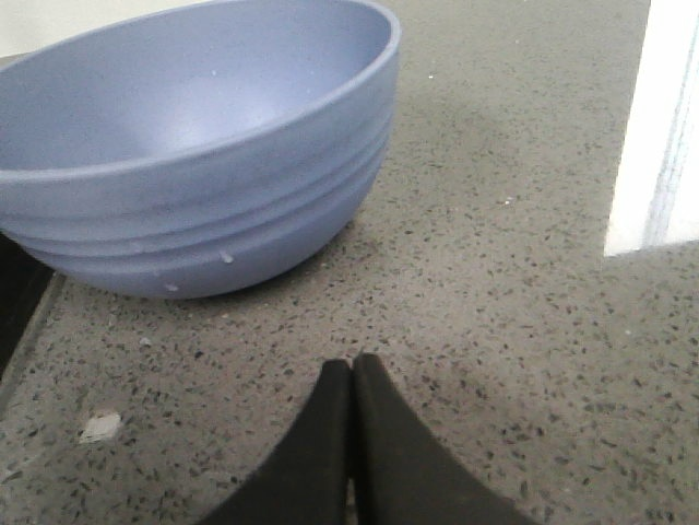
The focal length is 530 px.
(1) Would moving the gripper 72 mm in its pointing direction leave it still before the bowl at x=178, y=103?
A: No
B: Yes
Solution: B
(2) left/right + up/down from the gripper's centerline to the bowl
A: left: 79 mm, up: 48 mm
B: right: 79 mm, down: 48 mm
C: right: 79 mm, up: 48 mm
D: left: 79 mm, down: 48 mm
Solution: A
